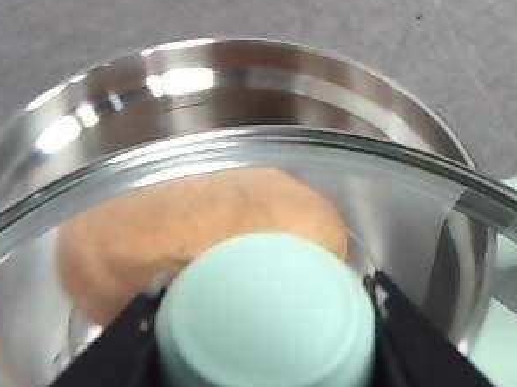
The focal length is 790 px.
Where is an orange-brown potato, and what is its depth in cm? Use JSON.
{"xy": [155, 228], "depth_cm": 18.5}
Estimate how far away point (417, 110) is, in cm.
26.8
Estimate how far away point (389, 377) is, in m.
0.092
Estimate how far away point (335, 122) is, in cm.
28.7
